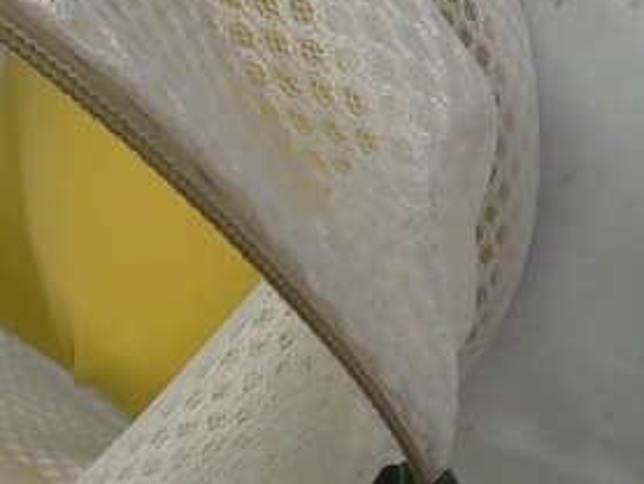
the point at 640,464 or the point at 468,247 nearer camera: the point at 468,247
measured depth of the point at 75,231: 217 millimetres
the point at 275,175 distance to camera: 118 millimetres
